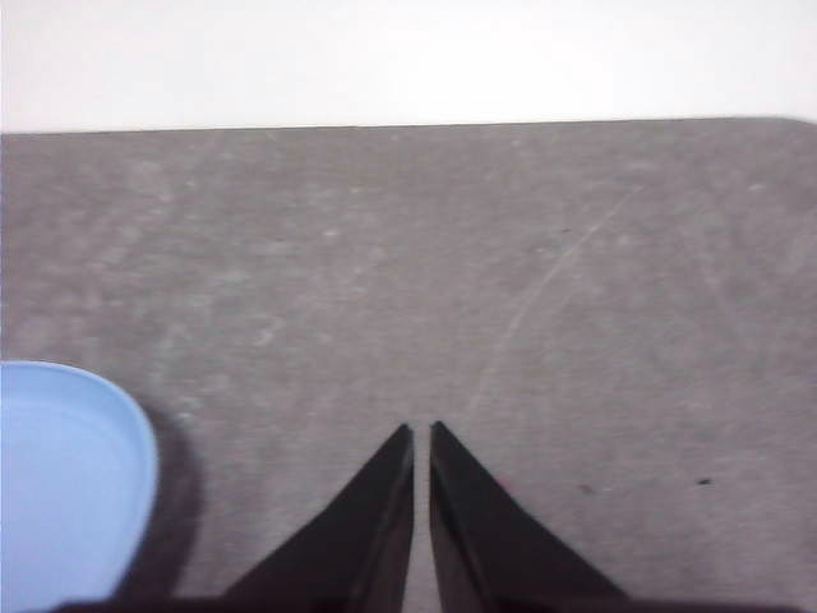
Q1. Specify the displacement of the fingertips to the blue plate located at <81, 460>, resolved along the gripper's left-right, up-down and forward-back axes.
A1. I'd say 15.4 cm to the left, 8.9 cm down and 11.6 cm forward.

